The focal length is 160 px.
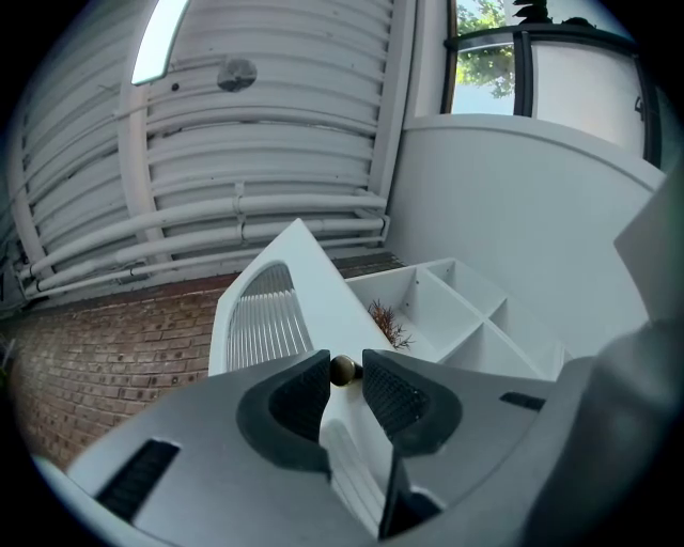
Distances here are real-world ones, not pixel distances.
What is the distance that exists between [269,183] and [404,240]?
3.863 ft

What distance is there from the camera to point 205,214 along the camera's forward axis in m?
0.686

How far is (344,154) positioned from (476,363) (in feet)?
5.136

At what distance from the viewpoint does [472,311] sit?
16.90 inches

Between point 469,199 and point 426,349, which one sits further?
point 469,199

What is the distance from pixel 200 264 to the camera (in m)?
0.831

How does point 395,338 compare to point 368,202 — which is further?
point 368,202

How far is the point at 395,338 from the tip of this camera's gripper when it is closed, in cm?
43.1

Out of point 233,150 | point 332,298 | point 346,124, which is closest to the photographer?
point 332,298

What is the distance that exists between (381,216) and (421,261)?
0.482 m

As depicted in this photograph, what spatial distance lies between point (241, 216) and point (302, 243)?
32.94 inches

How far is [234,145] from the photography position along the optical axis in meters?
0.820

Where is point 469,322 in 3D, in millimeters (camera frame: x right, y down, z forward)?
(406, 169, 435)

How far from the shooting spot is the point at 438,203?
952mm

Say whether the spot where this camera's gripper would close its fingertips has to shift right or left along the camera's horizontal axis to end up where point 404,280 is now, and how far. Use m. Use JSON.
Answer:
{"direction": "right", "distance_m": 0.239}

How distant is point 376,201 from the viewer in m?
1.092

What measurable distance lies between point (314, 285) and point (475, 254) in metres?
1.019

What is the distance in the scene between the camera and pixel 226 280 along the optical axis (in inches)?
35.18

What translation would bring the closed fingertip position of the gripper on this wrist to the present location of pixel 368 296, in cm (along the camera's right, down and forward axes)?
(7.9, 4.3, 47.3)

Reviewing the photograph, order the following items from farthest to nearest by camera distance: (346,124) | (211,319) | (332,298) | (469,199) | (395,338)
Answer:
(346,124) → (469,199) → (211,319) → (395,338) → (332,298)

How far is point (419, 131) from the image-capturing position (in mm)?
912

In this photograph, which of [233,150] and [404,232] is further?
[404,232]

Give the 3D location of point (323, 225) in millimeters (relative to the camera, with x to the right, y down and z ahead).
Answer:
(-136, -287, 1020)

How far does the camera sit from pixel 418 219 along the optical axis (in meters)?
1.136

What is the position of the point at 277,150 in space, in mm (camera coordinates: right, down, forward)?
(-491, -884, 978)

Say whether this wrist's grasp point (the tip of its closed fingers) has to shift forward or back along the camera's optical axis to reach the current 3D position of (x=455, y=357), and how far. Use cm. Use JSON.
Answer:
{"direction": "forward", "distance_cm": 37.7}

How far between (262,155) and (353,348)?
4.463 feet
